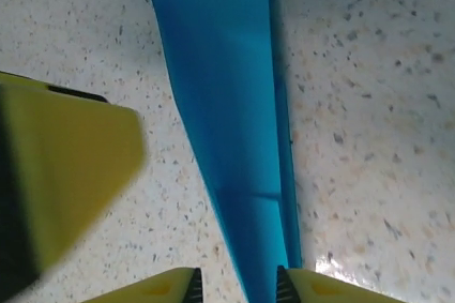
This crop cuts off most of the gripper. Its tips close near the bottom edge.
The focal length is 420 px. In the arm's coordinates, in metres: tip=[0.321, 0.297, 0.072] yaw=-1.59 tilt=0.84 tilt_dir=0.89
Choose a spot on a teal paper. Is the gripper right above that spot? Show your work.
Teal paper: pixel (212, 10)
Spot straight below the gripper: (365, 237)
Error right in the image: about -0.061 m
Error up in the image: about 0.088 m
Image right, in the arm's axes = (cos(yaw), sin(yaw)) = (cos(-1.59), sin(-1.59)) = (-0.019, -1.000)
Image up, in the arm's axes = (-sin(yaw), cos(yaw)) = (1.000, -0.019)
Move = error right * image right + error up * image up = -0.061 * (-0.019, -1.000) + 0.088 * (1.000, -0.019) = (0.089, 0.059) m
New position = tip + move = (0.321, 0.297) + (0.089, 0.059) = (0.410, 0.356) m
Length of the move = sqrt(0.089^2 + 0.059^2) = 0.107 m
Lined up (within 0.02 m)? 0.107 >= 0.02, so no
